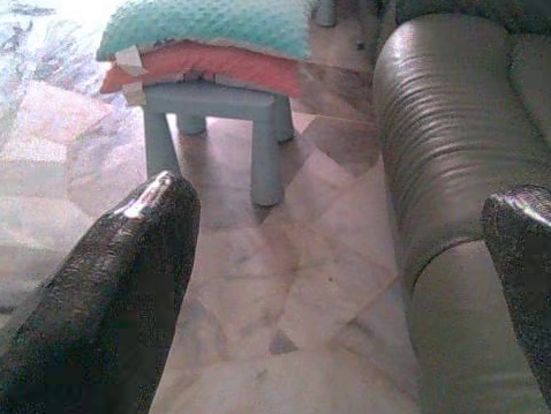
(1) please estimate depth for the spot at pixel (476, 369)
Reply in plain English.
Solution: About 19.2 in from the camera.
(2) Looking at this photo, what's the depth of the spot at pixel (20, 145)? Reply in plain English.
Solution: Its depth is about 53.0 in.
(3) The spot at pixel (20, 145) and the spot at pixel (410, 162): distance? Reply in plain English.
Solution: The distance is about 43.7 in.
(4) Could you estimate how far the spot at pixel (91, 298) is from the camera? Reply in plain English.
Solution: I'd estimate 2.5 in.
(5) What's nearer the camera in this picture, the spot at pixel (352, 233) or the spot at pixel (410, 162)? Reply in plain English.
Solution: The spot at pixel (410, 162), I think.
